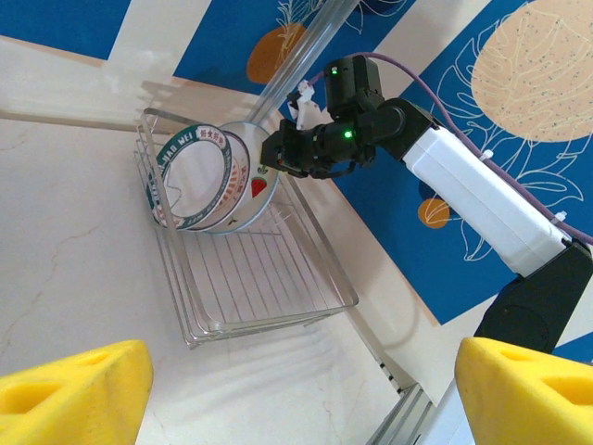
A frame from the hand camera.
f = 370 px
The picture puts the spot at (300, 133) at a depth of 0.526 m.
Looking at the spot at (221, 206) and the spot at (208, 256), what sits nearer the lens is the spot at (221, 206).
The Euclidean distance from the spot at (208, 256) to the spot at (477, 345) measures 0.582 m.
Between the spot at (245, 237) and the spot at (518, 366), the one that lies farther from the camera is the spot at (245, 237).
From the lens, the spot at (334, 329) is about 0.724 m away.
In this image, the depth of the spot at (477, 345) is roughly 0.084 m.
